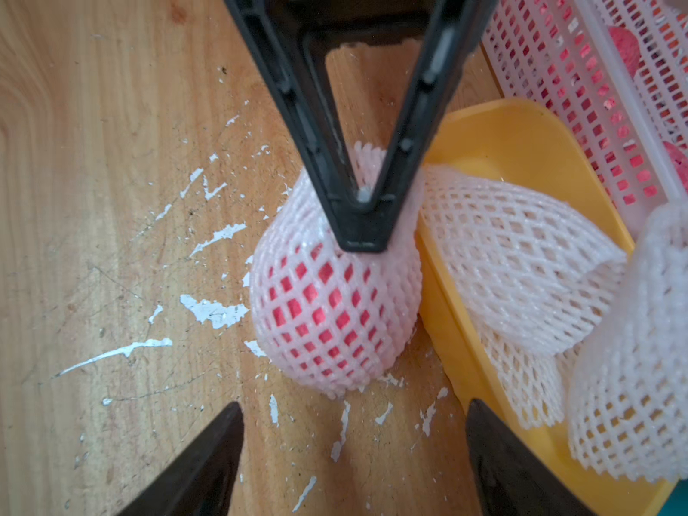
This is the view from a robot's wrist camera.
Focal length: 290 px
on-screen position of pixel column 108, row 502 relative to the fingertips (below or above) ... below
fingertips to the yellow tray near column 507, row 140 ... 0.24m
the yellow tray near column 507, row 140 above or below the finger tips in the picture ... above
